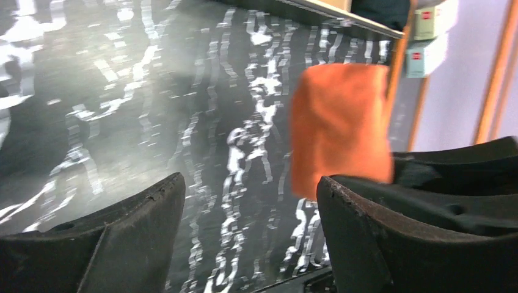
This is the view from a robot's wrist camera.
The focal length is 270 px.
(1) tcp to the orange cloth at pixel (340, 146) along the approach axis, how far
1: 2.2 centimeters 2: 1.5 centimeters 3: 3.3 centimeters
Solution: 3
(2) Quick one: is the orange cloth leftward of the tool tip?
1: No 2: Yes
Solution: 1
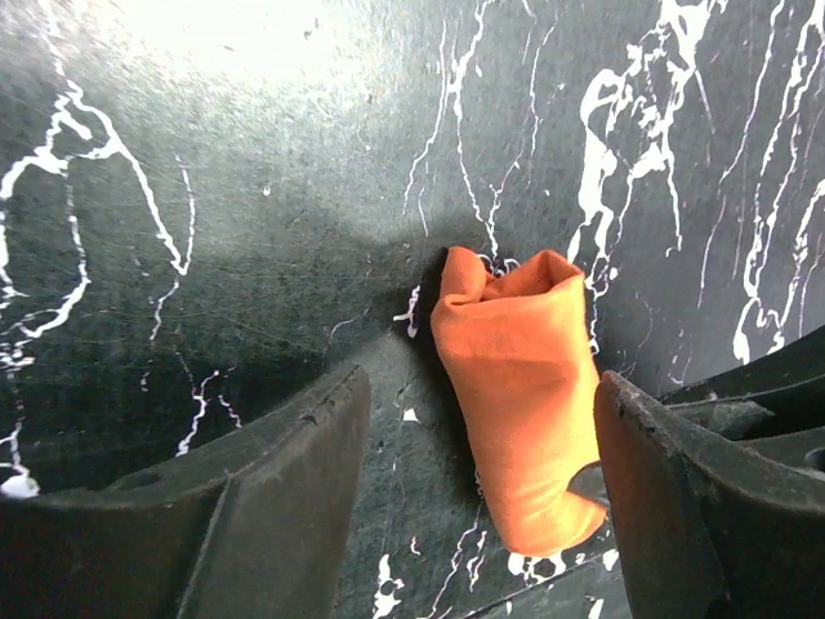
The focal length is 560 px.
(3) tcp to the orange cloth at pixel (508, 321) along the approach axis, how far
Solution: 1.5 centimeters
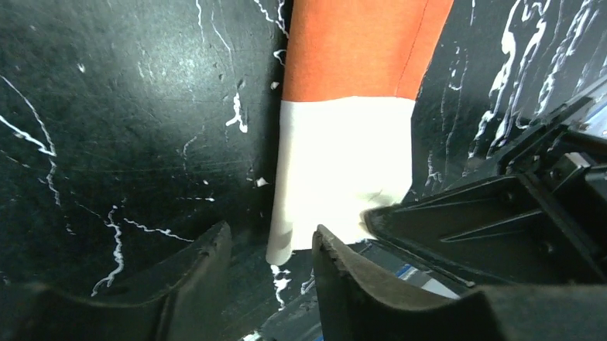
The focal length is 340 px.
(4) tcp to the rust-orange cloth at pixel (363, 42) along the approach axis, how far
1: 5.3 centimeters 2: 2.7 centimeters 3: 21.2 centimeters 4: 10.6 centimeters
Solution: 1
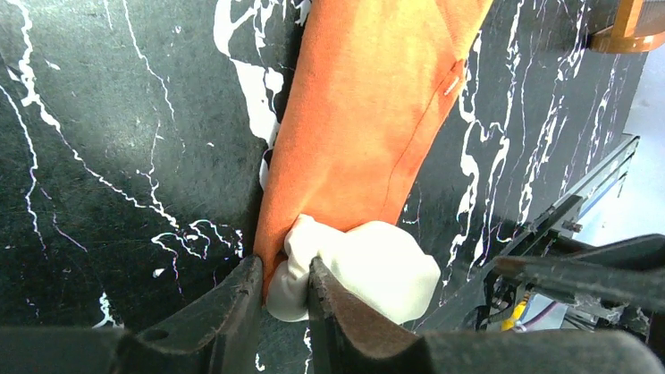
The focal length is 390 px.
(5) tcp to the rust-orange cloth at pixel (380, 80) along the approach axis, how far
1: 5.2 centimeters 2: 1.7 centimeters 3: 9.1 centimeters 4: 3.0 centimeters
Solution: 1
